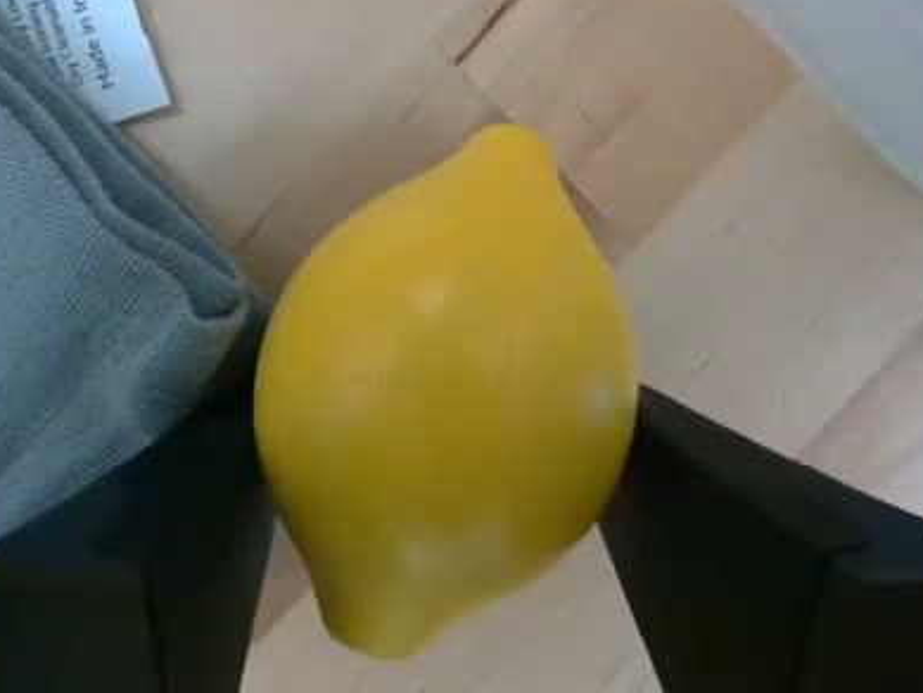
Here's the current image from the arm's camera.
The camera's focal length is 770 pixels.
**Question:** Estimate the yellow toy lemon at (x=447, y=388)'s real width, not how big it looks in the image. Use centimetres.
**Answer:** 4.1cm.

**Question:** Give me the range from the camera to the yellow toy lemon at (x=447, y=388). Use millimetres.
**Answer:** 74mm.

